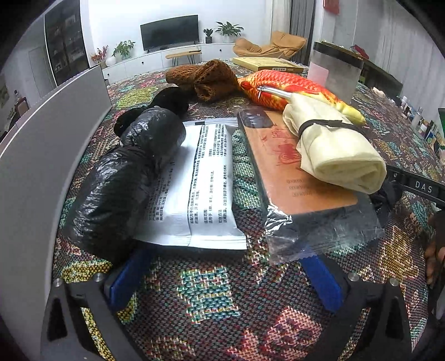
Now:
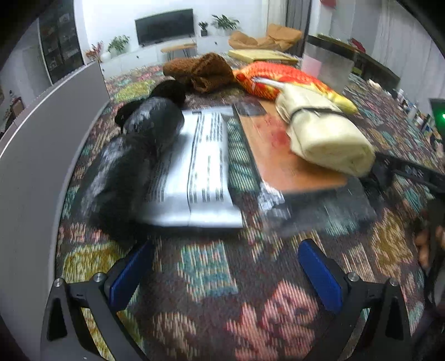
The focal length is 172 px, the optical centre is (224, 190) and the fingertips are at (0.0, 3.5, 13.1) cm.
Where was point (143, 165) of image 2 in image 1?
[140, 181]
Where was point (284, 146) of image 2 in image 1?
[292, 162]
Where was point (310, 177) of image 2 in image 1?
[319, 195]
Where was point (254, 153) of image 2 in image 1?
[260, 168]
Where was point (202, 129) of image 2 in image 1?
[205, 142]
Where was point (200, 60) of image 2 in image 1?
[204, 67]
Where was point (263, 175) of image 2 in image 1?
[269, 192]
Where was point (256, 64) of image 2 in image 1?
[261, 72]
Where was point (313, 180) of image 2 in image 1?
[322, 198]
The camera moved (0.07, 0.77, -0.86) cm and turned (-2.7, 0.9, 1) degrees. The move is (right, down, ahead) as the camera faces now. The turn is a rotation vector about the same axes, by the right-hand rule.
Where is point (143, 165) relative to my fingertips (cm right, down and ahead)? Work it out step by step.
Match in image 1: (140, 181)
Lens distortion: too large to triangulate
Depth ~ 9.8 cm
Right of the camera ~ -5.1 cm
Down from the camera ~ -1.6 cm
From the fingertips = (right, down, depth) - fingertips = (-5.1, -1.6, 9.8) - (0.0, 3.5, 13.1) = (-5.1, -5.1, -3.3) cm
Between the fingers? no
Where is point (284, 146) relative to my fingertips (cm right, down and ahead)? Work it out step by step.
Match in image 1: (292, 162)
Lens distortion: small
With the camera's turn undone = (292, 162) rotated by (2.7, -0.9, -1) degrees = (289, 153)
Shift in y = 153 - 146 = 7 px, too small to triangulate
Depth ~ 16.2 cm
Right of the camera ~ 6.0 cm
Down from the camera ~ -4.5 cm
From the fingertips = (right, down, depth) - fingertips = (6.0, -4.5, 16.2) - (0.0, 3.5, 13.1) = (6.0, -8.0, 3.1) cm
Between the fingers? no
